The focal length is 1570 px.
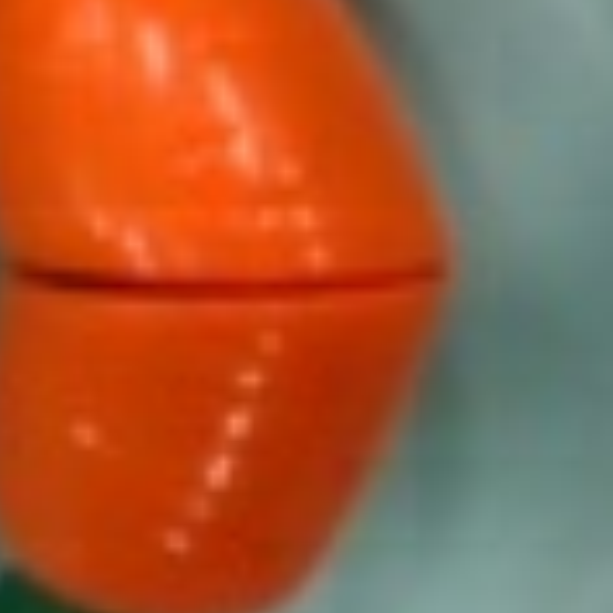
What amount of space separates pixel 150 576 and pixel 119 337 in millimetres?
20

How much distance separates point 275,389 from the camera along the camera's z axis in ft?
0.379

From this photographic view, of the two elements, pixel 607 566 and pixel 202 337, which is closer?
pixel 202 337

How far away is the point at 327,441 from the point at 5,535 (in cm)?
2.8

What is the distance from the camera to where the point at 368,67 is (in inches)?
4.86

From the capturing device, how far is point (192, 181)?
0.114 metres

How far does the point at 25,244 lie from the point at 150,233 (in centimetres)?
1.1

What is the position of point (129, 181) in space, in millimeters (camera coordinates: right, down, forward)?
(-13, -9, 115)

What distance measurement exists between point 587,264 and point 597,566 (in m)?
0.029

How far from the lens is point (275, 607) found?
0.424 ft

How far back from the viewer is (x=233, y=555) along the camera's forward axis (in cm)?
12.2

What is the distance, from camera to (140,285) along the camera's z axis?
0.374ft

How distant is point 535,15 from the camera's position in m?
0.146

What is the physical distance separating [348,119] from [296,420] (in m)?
0.022

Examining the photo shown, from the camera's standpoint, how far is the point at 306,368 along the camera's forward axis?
116mm

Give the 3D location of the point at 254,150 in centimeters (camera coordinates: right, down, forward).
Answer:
(-0.4, -1.1, 11.4)

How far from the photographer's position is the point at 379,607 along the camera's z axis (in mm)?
155

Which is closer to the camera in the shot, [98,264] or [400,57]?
[98,264]

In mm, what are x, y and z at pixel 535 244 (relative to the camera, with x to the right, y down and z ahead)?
(22, -6, 152)
